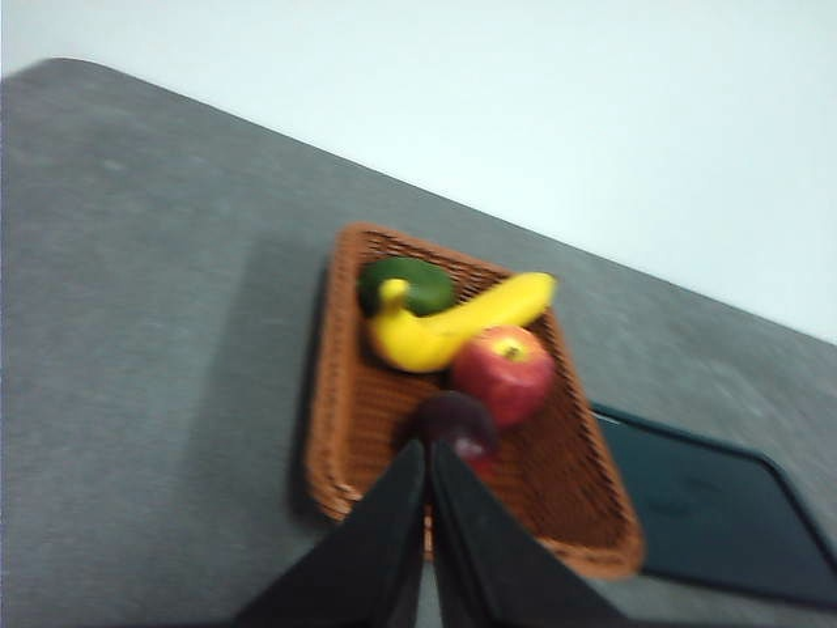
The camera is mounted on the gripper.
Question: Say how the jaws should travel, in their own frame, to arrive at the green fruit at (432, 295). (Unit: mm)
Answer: The hand-frame displacement from the fingertips to the green fruit at (432, 295) is 2 mm right, 77 mm down and 336 mm forward.

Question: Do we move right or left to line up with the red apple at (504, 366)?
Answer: Right.

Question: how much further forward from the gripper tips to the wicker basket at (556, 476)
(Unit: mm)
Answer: I'd say 227 mm.

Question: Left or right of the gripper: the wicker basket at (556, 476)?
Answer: For the wicker basket at (556, 476), it's right.

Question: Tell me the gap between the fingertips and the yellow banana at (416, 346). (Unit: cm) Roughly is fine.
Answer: About 29 cm.

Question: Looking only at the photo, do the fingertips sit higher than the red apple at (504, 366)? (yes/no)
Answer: No.

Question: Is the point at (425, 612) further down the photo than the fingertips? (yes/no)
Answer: Yes.

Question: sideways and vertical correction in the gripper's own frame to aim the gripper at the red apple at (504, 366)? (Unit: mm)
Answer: To line the gripper up with the red apple at (504, 366) in its own frame, it should move 49 mm right and 100 mm down.

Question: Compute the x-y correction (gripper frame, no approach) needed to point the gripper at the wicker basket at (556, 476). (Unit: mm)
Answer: Move the gripper 84 mm right and 168 mm down.

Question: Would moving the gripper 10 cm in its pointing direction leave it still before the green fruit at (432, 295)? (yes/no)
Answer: yes

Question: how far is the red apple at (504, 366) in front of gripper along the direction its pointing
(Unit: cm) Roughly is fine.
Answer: Around 25 cm forward.

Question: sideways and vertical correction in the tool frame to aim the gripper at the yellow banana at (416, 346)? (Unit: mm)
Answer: Move 9 mm left and 92 mm down.

